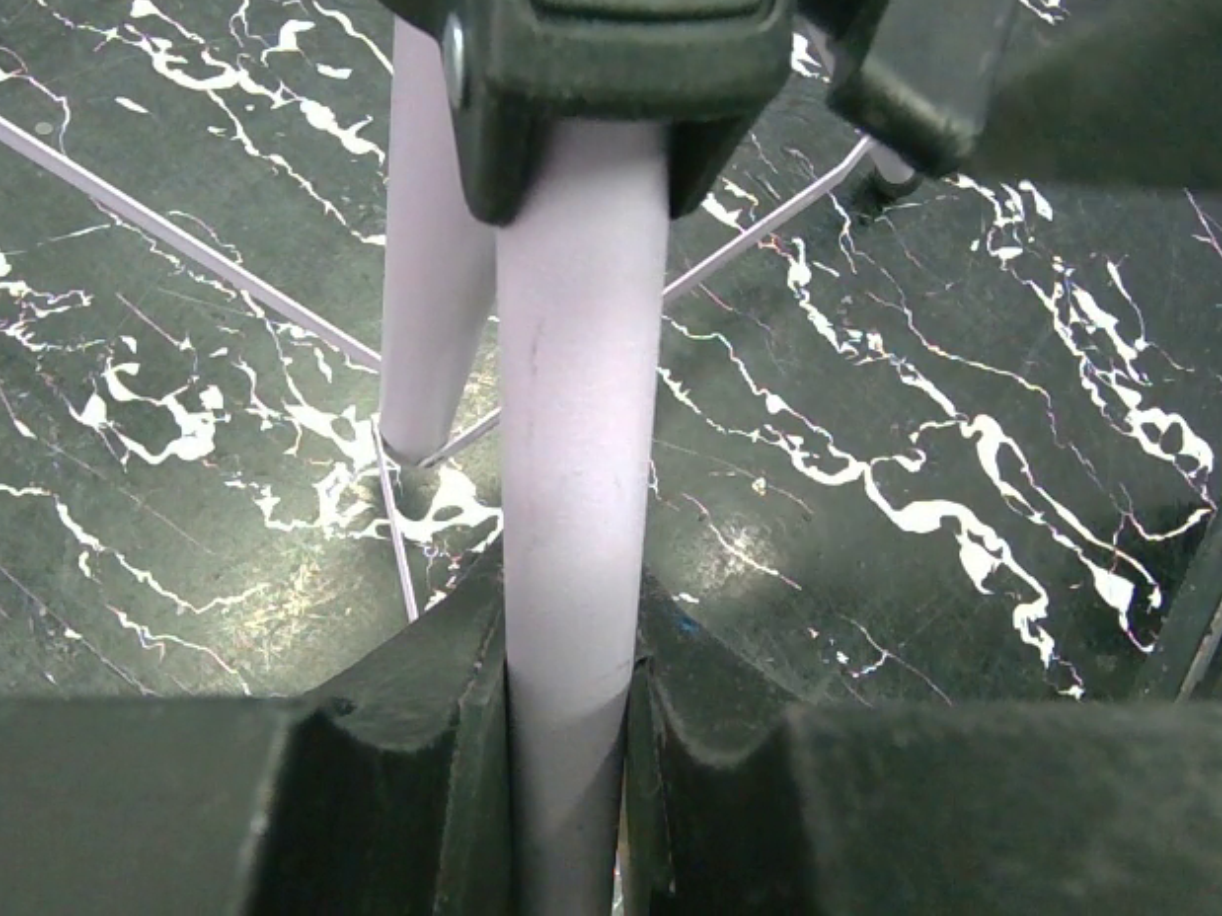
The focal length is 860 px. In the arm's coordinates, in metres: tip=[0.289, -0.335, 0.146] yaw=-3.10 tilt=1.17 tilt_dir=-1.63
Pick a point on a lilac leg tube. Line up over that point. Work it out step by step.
Lilac leg tube: pixel (581, 249)
Going straight down, the gripper lands at: (472, 616)
Gap right in the picture ≈ -0.022 m, after correcting for the viewing angle (in raw pixels, the point is right of the landing spot)
Gap up in the picture ≈ 0.005 m
Picture right, in the arm's axes = (cos(yaw), sin(yaw)) = (cos(-3.10), sin(-3.10)) = (-0.999, -0.042)
Picture up, in the arm's axes = (-sin(yaw), cos(yaw)) = (0.042, -0.999)
Move = gap right × picture right + gap up × picture up = -0.022 × (-0.999, -0.042) + 0.005 × (0.042, -0.999) = (0.022, -0.004) m
Goal = tip + move = (0.289, -0.335) + (0.022, -0.004) = (0.311, -0.339) m
Distance to move = √(0.022² + (-0.004)²) = 0.022 m
Lined up already (within 0.02 m)? 0.022 ≥ 0.02, so no
